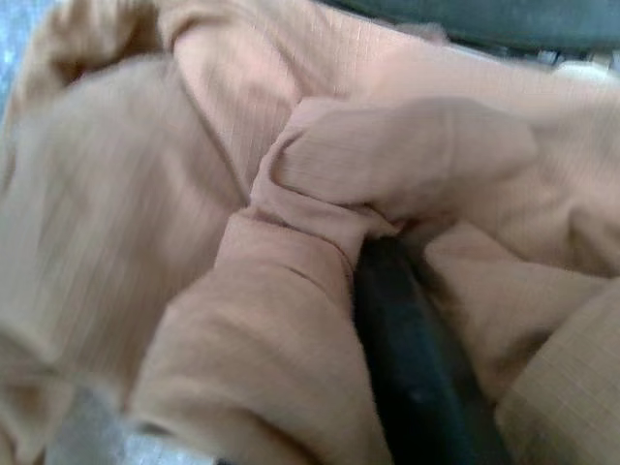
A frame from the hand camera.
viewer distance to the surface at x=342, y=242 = 3 inches
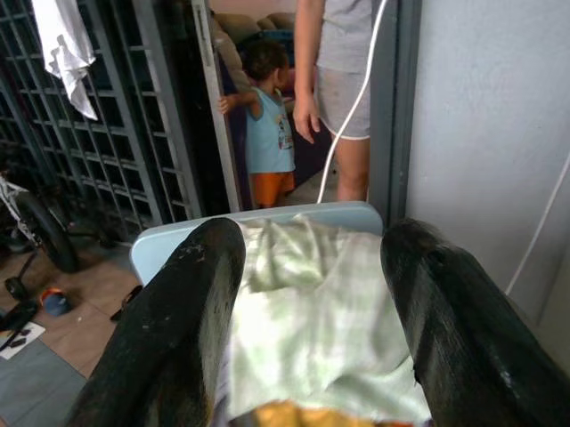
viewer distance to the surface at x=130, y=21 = 44 inches
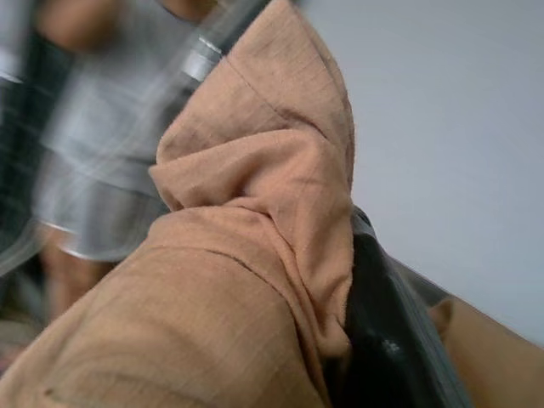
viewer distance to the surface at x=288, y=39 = 3 inches
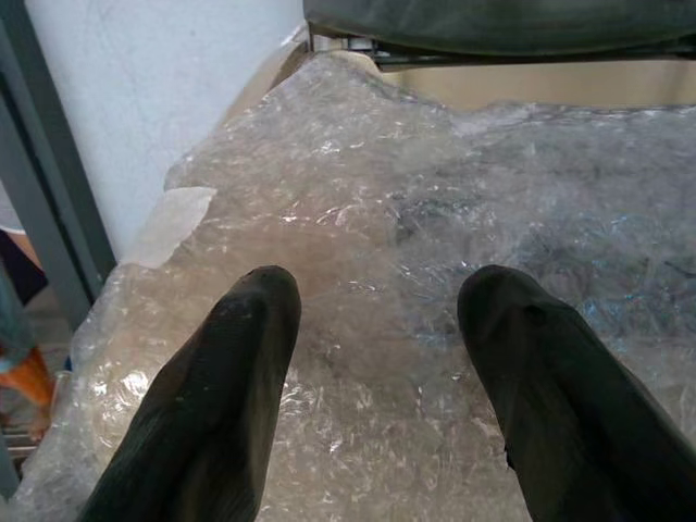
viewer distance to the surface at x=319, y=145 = 6 inches
